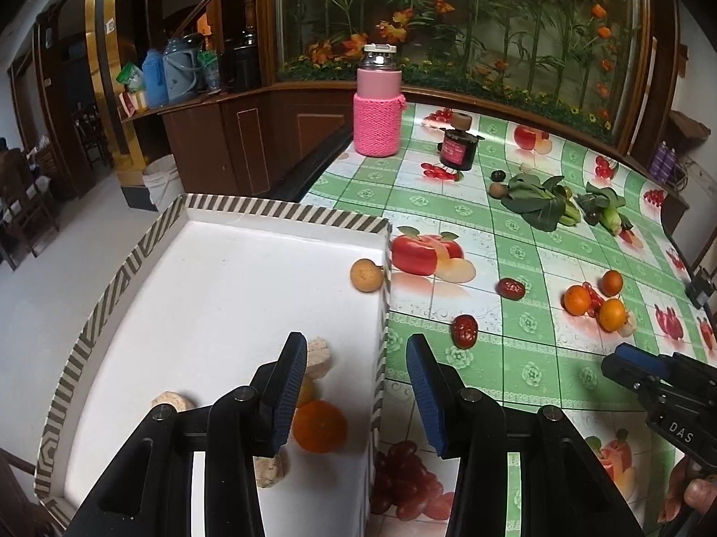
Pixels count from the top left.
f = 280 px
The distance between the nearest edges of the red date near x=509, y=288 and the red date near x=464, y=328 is 2.2 inches.
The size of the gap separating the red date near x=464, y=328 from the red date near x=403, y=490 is 4.2 inches.
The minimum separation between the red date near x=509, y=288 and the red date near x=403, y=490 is 7.1 inches.
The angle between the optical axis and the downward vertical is 43°.
